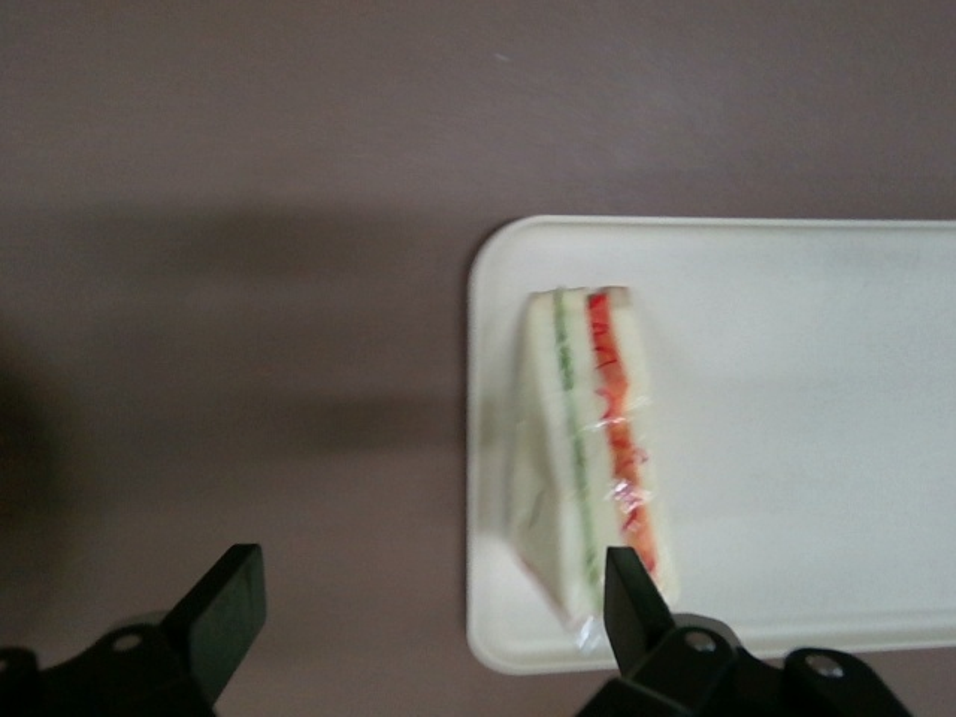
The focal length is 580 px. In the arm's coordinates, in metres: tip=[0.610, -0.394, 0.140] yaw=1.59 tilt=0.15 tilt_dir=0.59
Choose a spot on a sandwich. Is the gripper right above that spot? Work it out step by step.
Sandwich: at (592, 447)
Where the gripper would land: (434, 390)
Gap right in the picture: about 0.070 m
Gap up in the picture: about -0.013 m
Picture right, in the arm's axes = (cos(yaw), sin(yaw)) = (cos(1.59), sin(1.59)) = (-0.019, 1.000)
Picture up, in the arm's axes = (-sin(yaw), cos(yaw)) = (-1.000, -0.019)
Move = gap right * picture right + gap up * picture up = 0.070 * (-0.019, 1.000) + (-0.013) * (-1.000, -0.019) = (0.012, 0.070) m
Goal = tip + move = (0.610, -0.394) + (0.012, 0.070) = (0.622, -0.324) m
Distance to move = sqrt(0.012^2 + 0.070^2) = 0.071 m
Lined up (within 0.02 m)? 0.071 >= 0.02, so no
